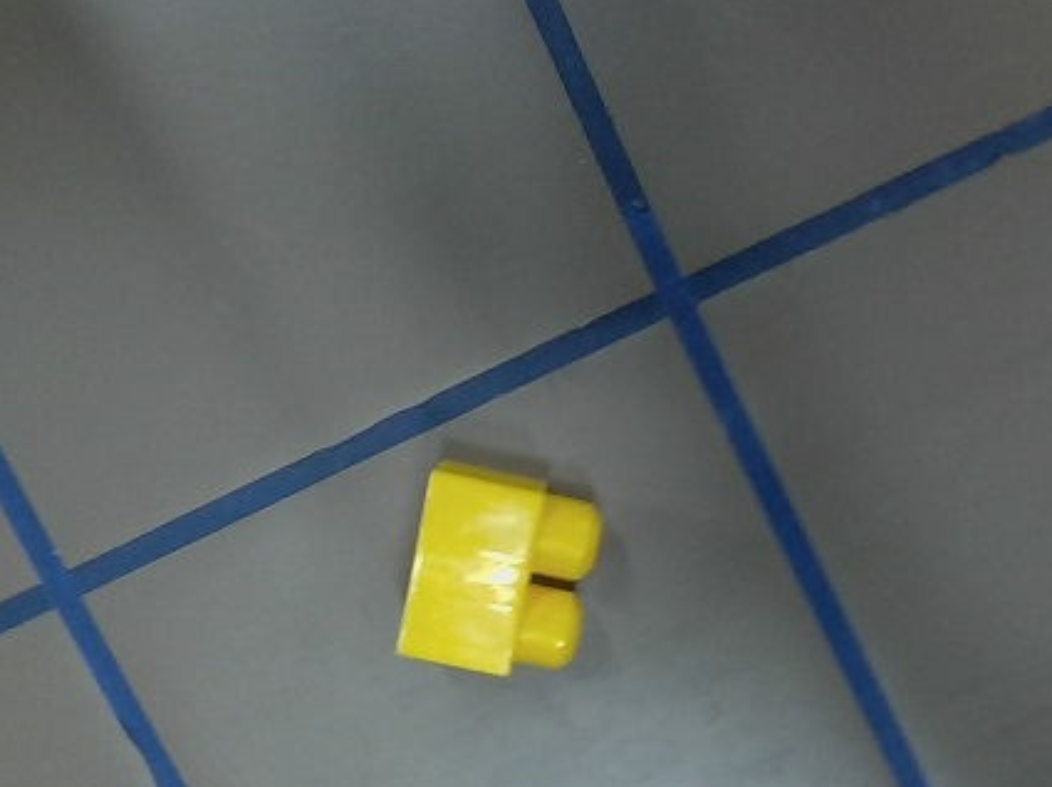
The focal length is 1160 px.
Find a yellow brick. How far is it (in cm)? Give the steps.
Location: (501, 572)
Edges: (480, 671), (523, 473)
Size in pixels = √((523 - 480)² + (671 - 473)²) = 203 px
True size ≈ 7.2 cm
Depth = focal length × true size / size in pixels = 1160 × 7.2 / 203 = 41.1 cm
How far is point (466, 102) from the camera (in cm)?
39.4
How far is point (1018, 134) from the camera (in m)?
0.40
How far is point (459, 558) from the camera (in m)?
0.40
